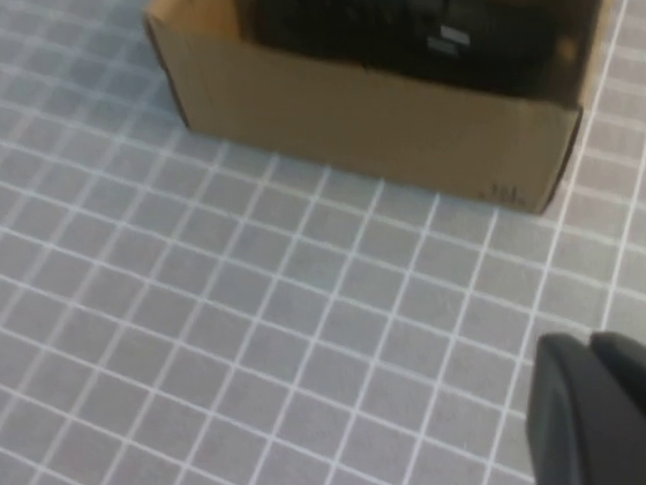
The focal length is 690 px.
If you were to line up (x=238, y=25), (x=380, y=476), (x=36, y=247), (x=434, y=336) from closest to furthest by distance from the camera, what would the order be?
(x=380, y=476)
(x=434, y=336)
(x=36, y=247)
(x=238, y=25)

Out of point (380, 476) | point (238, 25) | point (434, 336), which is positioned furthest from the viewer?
point (238, 25)

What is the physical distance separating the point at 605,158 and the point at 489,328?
18.4 cm

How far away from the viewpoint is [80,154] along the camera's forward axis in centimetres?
61.7

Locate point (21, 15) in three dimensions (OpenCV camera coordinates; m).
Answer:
(-0.304, -0.229, 0.706)

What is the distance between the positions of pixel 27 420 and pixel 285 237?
0.23 m

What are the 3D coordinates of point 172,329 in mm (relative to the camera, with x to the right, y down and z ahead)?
(-115, 67, 528)

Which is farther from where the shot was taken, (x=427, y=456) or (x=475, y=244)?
(x=475, y=244)

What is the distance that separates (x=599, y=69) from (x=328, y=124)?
10.40 inches

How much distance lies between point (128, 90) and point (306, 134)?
196 mm

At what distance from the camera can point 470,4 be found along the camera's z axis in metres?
0.59

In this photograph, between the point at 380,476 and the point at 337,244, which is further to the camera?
the point at 337,244

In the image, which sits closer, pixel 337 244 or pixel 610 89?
pixel 337 244

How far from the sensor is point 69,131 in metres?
0.63

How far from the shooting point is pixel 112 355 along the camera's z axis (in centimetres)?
52.0

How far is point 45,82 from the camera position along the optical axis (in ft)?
2.17

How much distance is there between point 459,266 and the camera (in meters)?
0.54

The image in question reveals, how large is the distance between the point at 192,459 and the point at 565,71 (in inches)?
17.26

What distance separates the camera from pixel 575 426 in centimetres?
8.6

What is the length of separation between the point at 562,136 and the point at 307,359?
23.4 centimetres

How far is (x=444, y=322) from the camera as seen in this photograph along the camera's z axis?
517 millimetres

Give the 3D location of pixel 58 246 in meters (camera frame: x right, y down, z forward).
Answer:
(-0.218, 0.003, 0.571)

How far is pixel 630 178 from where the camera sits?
570mm
